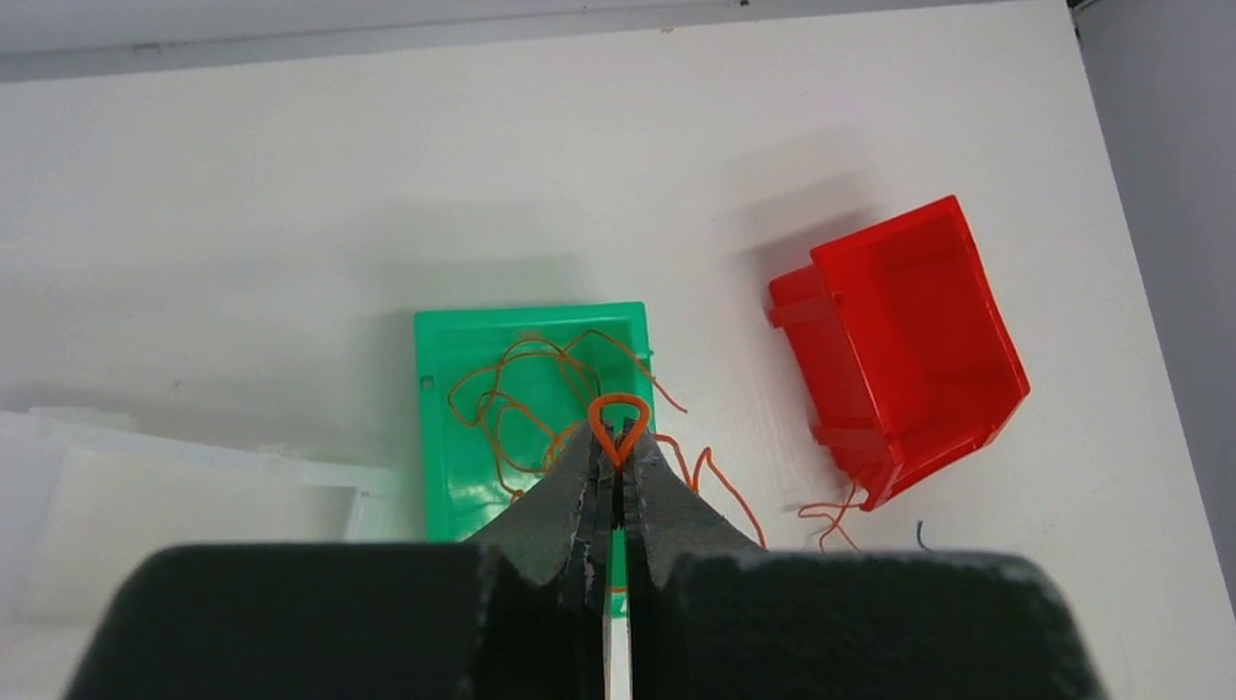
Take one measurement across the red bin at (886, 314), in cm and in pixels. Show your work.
Real size ≈ 12.9 cm
Edges: (810, 391), (998, 317)
Size in pixels = √((998 − 810)² + (391 − 317)²) = 202 px
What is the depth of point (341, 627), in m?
0.031
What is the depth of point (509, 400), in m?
0.390
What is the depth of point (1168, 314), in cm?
57.2
